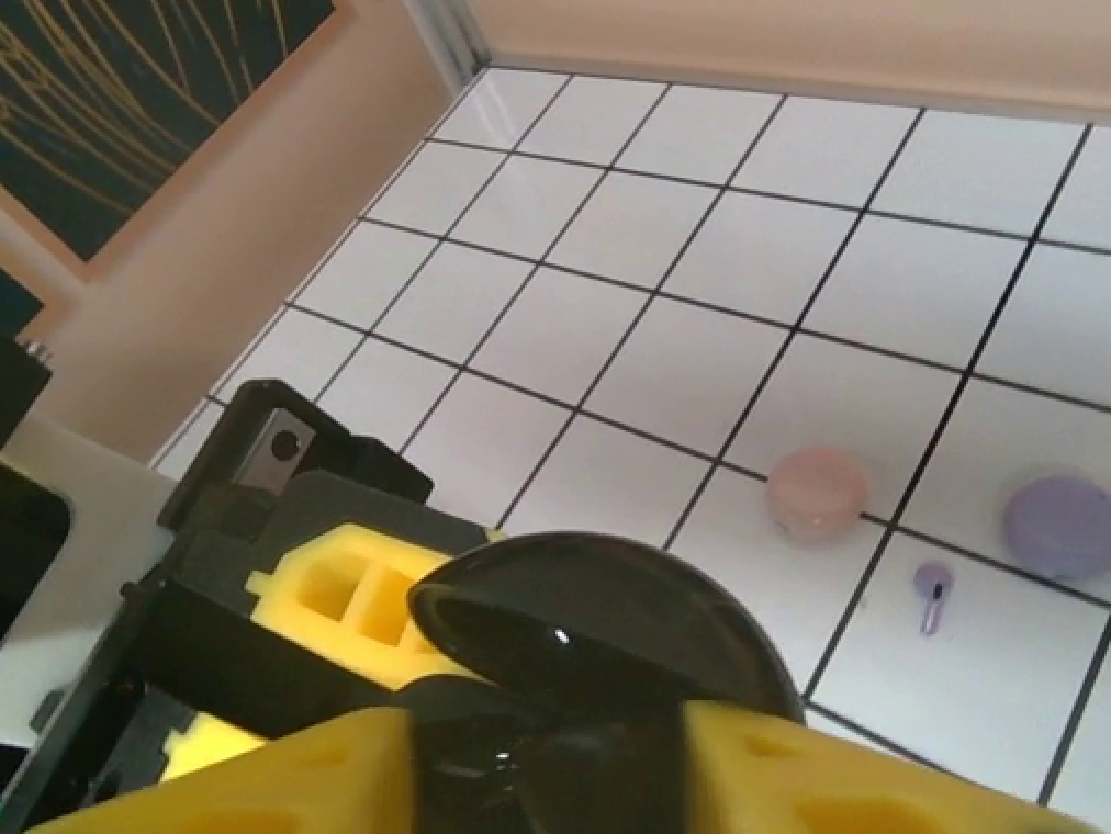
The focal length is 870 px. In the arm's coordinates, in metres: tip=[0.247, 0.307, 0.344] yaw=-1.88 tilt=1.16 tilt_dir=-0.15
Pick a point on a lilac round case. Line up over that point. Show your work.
Lilac round case: pixel (1065, 527)
Spot straight below the gripper: (547, 750)
Offset right in the image ≈ 0.140 m
Offset up in the image ≈ 0.176 m
Image right, in the arm's axes = (cos(yaw), sin(yaw)) = (cos(-1.88), sin(-1.88)) = (-0.304, -0.953)
Image up, in the arm's axes = (-sin(yaw), cos(yaw)) = (0.953, -0.304)
Move = offset right × image right + offset up × image up = 0.140 × (-0.304, -0.953) + 0.176 × (0.953, -0.304) = (0.125, -0.187) m
Goal = tip + move = (0.247, 0.307) + (0.125, -0.187) = (0.372, 0.120) m
Length of the move = √(0.125² + (-0.187)²) = 0.225 m
Lined up before the move (within 0.02 m)? 0.225 ≥ 0.02, so no
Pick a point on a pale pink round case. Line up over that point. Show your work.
Pale pink round case: pixel (817, 490)
Spot straight below the gripper: (547, 750)
Offset right in the image ≈ 0.038 m
Offset up in the image ≈ 0.218 m
Image right, in the arm's axes = (cos(yaw), sin(yaw)) = (cos(-1.88), sin(-1.88)) = (-0.304, -0.953)
Image up, in the arm's axes = (-sin(yaw), cos(yaw)) = (0.953, -0.304)
Move = offset right × image right + offset up × image up = 0.038 × (-0.304, -0.953) + 0.218 × (0.953, -0.304) = (0.196, -0.102) m
Goal = tip + move = (0.247, 0.307) + (0.196, -0.102) = (0.443, 0.205) m
Length of the move = √(0.196² + (-0.102)²) = 0.221 m
Lined up before the move (within 0.02 m)? 0.221 ≥ 0.02, so no
